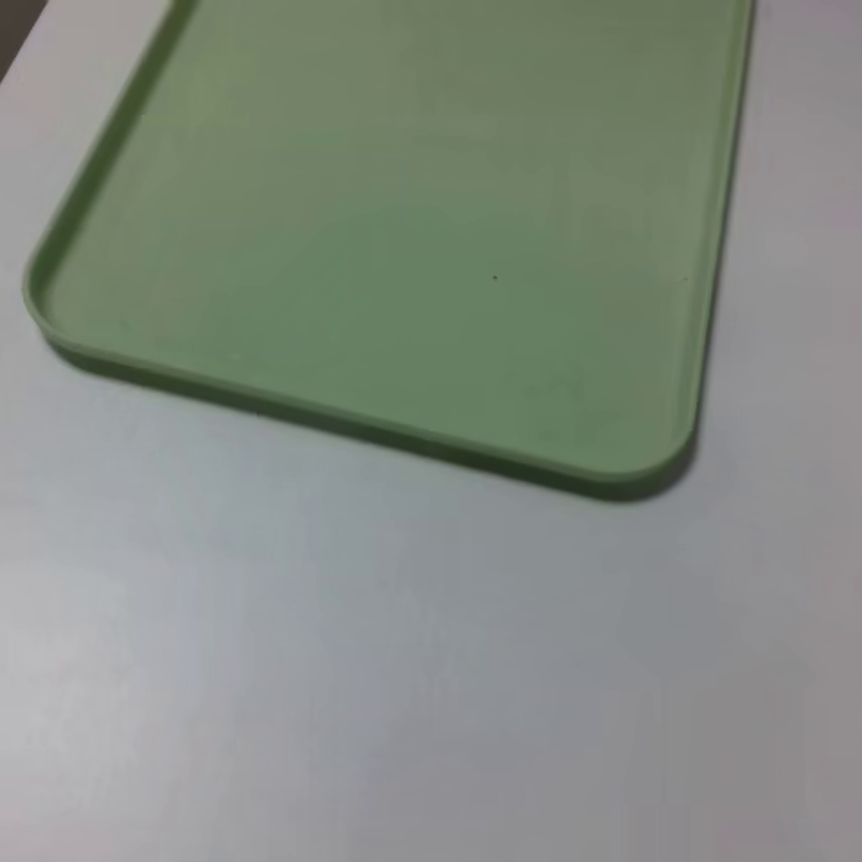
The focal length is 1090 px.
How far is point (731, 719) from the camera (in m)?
0.36
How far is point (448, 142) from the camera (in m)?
0.49
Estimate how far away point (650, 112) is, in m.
0.50
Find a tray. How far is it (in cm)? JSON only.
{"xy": [408, 216], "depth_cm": 46.7}
